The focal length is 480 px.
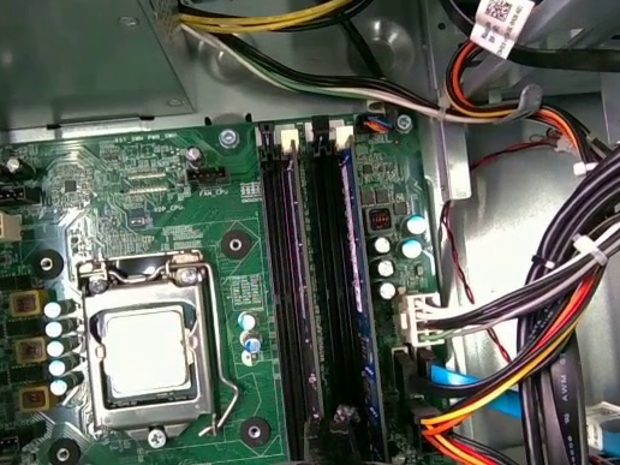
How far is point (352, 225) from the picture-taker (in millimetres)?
180

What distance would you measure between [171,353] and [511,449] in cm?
15.0

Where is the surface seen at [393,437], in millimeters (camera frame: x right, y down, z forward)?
(33, 82, 187)

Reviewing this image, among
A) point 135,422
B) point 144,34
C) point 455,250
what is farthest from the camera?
point 455,250

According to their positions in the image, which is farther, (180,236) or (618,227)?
(180,236)

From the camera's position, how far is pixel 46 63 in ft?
0.482

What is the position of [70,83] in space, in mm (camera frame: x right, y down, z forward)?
(-83, -51, 163)

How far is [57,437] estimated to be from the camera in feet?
0.596

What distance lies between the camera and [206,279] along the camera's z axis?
0.622ft

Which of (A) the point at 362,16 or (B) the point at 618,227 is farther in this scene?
(A) the point at 362,16

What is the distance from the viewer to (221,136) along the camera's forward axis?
19.6 centimetres

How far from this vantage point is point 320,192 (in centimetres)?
19.1

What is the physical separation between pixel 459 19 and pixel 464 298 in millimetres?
114

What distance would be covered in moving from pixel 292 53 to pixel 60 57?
0.100 meters

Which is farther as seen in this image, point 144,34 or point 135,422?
point 135,422

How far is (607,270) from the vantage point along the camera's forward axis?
22.2cm

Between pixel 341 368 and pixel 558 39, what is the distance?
0.134 meters

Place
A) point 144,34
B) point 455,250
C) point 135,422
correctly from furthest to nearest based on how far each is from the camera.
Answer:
1. point 455,250
2. point 135,422
3. point 144,34

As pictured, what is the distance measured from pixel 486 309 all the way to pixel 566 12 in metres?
0.087

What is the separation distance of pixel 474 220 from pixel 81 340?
17.6 cm

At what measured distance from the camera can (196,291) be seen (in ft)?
0.613

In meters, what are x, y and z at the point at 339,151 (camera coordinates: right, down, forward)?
(0.011, -0.031, 0.183)

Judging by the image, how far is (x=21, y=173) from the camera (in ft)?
0.607
